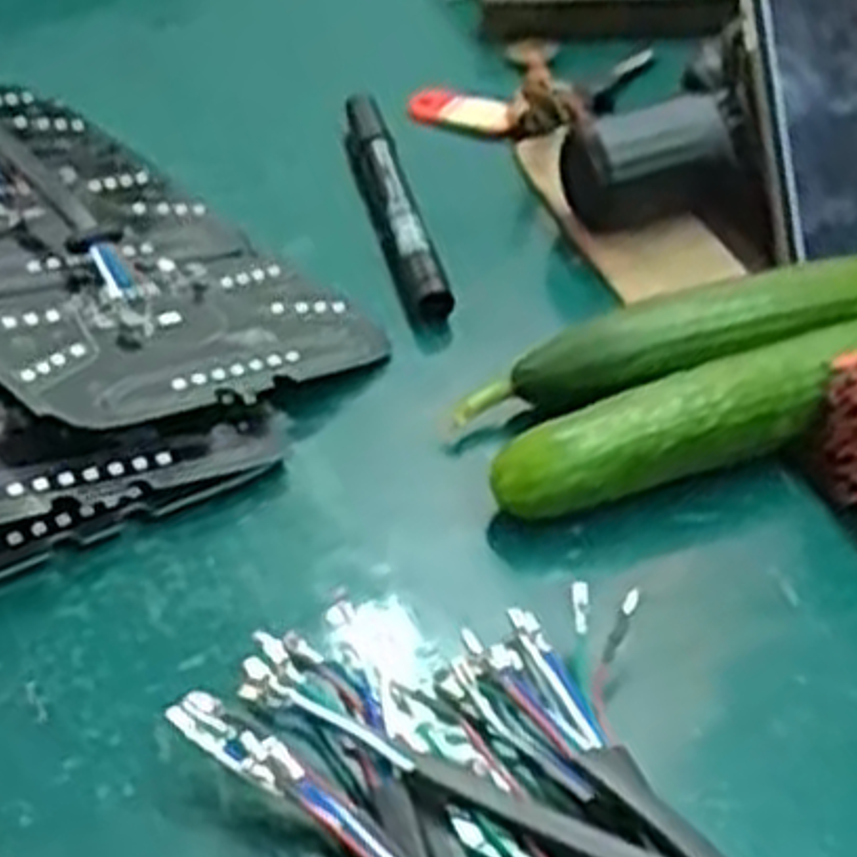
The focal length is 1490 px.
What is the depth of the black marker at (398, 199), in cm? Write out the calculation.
Edges: (350, 97), (439, 329)
True size across the view ≈ 9.1 cm
Apparent size = √((439 - 350)² + (329 - 97)²) = 248 px
Distance = focal length × true size / apparent size = 1490 × 9.1 / 248 = 54.7 cm
